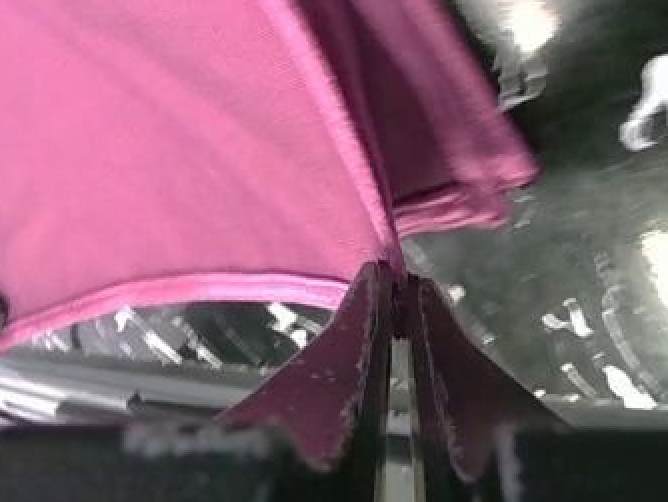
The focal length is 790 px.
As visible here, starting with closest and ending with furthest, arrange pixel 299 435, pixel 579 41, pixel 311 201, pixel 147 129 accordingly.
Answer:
1. pixel 299 435
2. pixel 579 41
3. pixel 311 201
4. pixel 147 129

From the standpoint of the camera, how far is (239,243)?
216mm

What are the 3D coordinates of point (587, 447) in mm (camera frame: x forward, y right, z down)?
(35, 12, 9)

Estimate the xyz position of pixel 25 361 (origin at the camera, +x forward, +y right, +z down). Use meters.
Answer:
(0.539, -0.201, 0.071)

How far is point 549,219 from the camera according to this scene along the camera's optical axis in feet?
0.49

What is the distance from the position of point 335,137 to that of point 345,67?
0.02 metres

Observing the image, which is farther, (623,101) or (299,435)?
(623,101)

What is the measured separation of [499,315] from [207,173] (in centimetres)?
8.1

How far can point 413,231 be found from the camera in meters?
0.17

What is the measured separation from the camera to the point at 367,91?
14.4 centimetres

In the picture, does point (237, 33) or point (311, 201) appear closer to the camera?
point (237, 33)

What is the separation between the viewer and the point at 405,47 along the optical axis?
5.31 inches

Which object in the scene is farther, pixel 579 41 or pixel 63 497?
pixel 579 41

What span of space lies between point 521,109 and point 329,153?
4.5 centimetres

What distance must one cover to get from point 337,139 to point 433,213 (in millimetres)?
24

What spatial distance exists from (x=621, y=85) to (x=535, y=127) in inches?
0.78

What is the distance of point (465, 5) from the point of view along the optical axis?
0.12 meters

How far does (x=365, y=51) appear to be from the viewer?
0.14 metres

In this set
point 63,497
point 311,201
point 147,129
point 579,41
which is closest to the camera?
point 63,497

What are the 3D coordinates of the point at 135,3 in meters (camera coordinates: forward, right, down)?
(0.169, -0.043, -0.053)

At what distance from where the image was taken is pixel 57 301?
0.28 metres

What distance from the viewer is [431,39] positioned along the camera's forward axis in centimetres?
13.2

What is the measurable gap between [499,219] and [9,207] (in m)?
0.18
